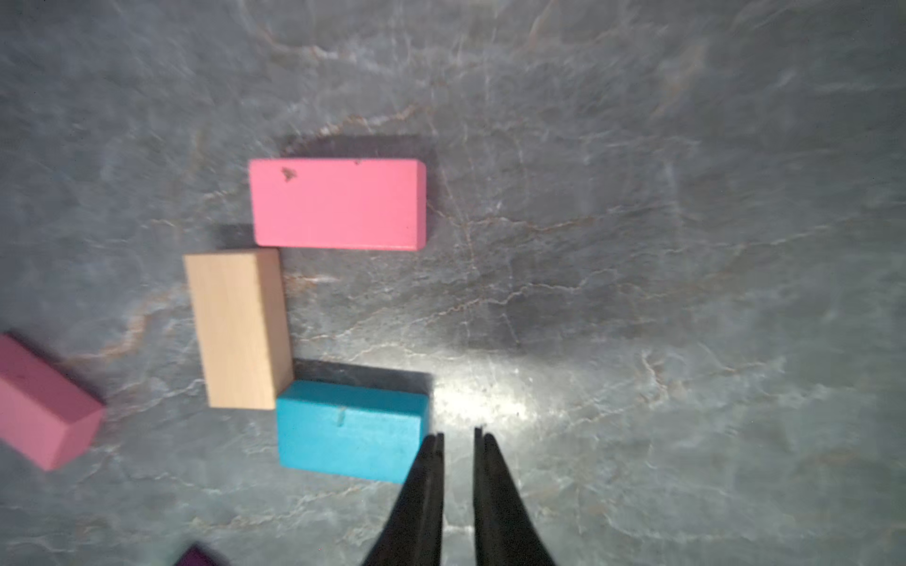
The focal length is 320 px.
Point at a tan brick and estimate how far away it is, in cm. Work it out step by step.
Position in the image: (238, 328)
Opposite edges: (231, 251), (251, 409)
Apparent span = sqrt((251 - 231)^2 + (409 - 251)^2) = 159 px
Physical span ≈ 5.9 cm
Depth = focal length * physical span / apparent span = 320 * 5.9 / 159 = 11.9 cm
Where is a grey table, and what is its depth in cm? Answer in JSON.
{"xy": [686, 245], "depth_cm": 11.5}
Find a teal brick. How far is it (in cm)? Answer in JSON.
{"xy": [350, 430], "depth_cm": 12.5}
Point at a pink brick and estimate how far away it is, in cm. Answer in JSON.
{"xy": [339, 203], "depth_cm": 11.0}
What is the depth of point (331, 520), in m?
0.151
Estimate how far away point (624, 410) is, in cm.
12.8
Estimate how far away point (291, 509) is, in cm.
15.2
